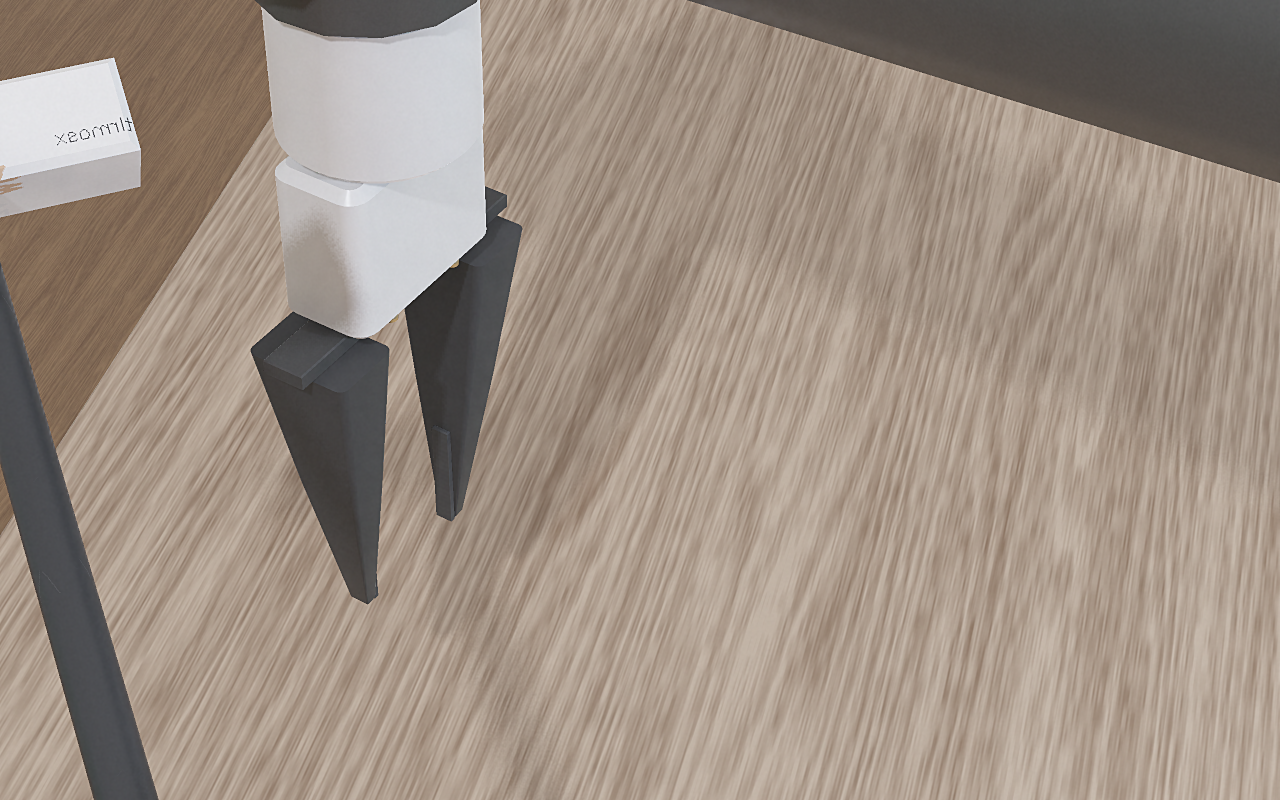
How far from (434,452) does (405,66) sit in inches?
8.20

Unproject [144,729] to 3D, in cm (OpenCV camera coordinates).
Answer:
(-19.2, 12.8, 105.1)

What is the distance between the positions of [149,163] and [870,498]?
1.70 m

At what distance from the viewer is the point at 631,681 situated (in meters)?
1.06

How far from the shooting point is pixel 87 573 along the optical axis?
55.9 cm

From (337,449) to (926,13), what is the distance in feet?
1.26

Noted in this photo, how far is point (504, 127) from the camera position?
1389 mm

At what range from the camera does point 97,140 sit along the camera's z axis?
638 millimetres

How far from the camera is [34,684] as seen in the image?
1.07 m

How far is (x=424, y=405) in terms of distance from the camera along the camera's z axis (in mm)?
965

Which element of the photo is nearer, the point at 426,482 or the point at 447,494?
the point at 447,494

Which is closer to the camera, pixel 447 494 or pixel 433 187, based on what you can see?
pixel 433 187

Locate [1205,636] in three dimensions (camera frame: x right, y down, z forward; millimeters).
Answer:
(224, 94, 1075)

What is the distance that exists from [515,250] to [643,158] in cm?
44.7

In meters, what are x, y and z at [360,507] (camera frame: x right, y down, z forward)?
(-0.094, 0.036, 0.910)

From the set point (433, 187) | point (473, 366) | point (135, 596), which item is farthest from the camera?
point (135, 596)

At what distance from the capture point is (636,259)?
50.89 inches

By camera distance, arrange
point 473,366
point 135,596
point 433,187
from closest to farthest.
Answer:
point 433,187
point 473,366
point 135,596

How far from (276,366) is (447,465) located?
0.13m

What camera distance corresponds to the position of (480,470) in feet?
3.84

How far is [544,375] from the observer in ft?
4.01

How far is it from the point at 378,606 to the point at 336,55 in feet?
1.18

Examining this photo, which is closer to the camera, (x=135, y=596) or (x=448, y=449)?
(x=448, y=449)
